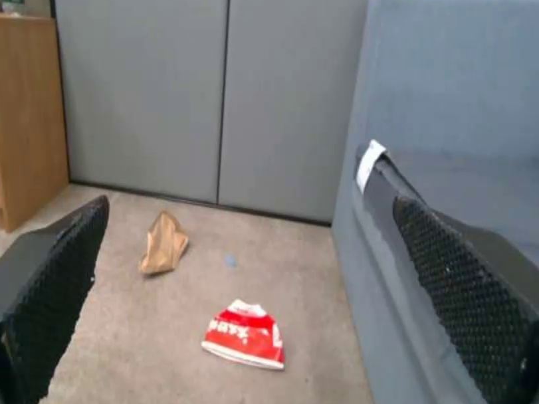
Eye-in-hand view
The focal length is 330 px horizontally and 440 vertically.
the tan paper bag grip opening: 11 centimetres.
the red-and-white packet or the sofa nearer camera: The red-and-white packet.
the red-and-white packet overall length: 16 centimetres.
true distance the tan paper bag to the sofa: 80 centimetres.
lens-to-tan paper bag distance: 95 centimetres.
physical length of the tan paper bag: 19 centimetres.
